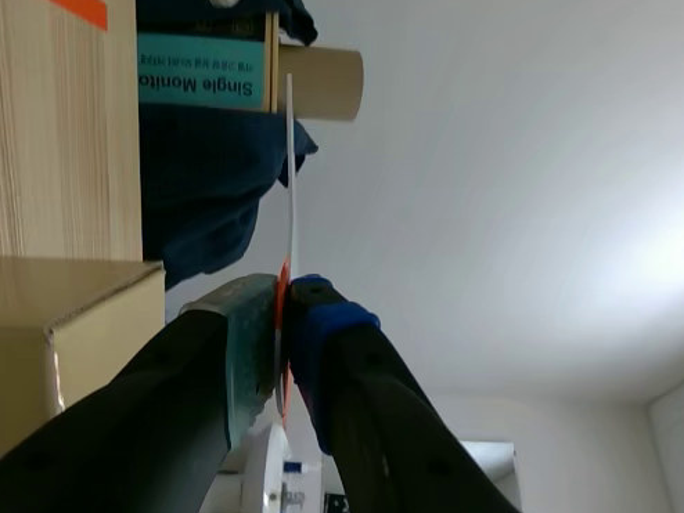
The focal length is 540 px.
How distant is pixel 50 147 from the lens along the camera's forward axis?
13.05 inches

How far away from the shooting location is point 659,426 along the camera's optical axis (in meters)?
2.29

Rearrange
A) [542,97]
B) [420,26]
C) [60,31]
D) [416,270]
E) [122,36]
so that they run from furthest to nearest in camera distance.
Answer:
[416,270]
[542,97]
[420,26]
[122,36]
[60,31]

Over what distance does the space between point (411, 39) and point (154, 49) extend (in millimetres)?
627

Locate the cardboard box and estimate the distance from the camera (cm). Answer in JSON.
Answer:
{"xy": [10, 354], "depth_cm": 14.3}

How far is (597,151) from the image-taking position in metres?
1.23

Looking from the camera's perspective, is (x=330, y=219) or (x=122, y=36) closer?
(x=122, y=36)

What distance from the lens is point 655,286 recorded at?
163.4 centimetres

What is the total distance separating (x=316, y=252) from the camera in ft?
5.22

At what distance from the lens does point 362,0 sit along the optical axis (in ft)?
3.18

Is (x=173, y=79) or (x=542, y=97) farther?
(x=542, y=97)

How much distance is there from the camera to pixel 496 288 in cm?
168.8

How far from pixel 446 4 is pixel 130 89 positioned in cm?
69.8

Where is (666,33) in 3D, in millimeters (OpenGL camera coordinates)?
(592, 406, -1002)

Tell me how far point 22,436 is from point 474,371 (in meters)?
2.18

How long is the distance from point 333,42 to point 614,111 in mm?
601

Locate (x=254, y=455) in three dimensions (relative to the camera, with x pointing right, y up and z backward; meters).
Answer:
(-0.334, -0.758, -2.015)

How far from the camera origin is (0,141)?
281 mm
